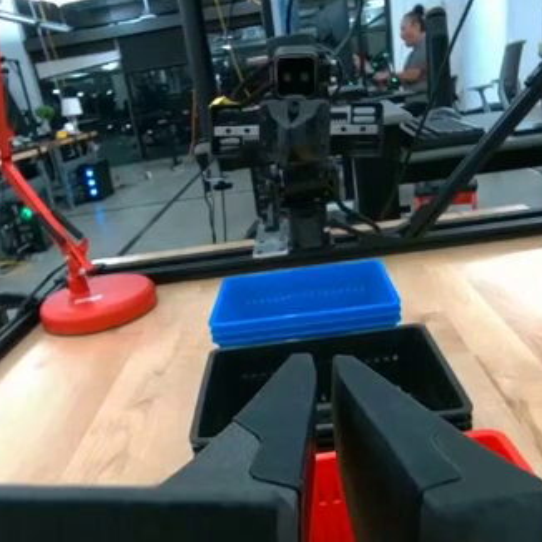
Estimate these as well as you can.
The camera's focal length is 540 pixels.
**Is the black basket at (396, 349) left or right of the gripper, and by how much? A rough figure will do.**
right: 3 inches

**What is the Euclidean distance from the gripper fingertips to the blue basket at (260, 303)? A rough figure will do.**
16 inches

**need to line up on the red basket at (335, 539), how much each way
A rough figure will do.**
right: 1 inch / down: 6 inches

